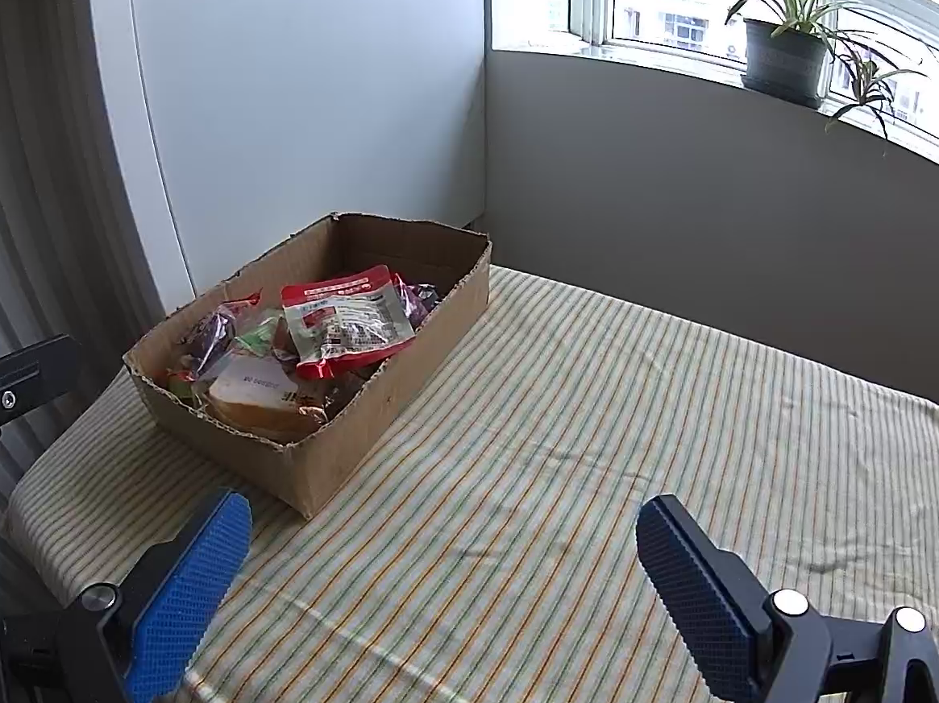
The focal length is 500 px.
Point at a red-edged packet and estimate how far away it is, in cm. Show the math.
Location: (348, 323)
Edges: (291, 336), (406, 307)
Span in the image = √((406 − 291)² + (336 − 307)²) = 119 px
True span ≈ 7.5 cm
Depth = focal length × true span / span in the image = 500 × 7.5 / 119 = 31.5 cm
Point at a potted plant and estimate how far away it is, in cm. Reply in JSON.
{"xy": [783, 51], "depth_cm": 49.2}
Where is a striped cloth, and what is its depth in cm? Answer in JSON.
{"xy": [598, 492], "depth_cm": 27.4}
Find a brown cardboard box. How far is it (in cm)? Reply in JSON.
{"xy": [317, 469], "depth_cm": 24.7}
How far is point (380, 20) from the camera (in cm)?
50.7
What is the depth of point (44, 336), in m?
0.40
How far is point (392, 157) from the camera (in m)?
0.63
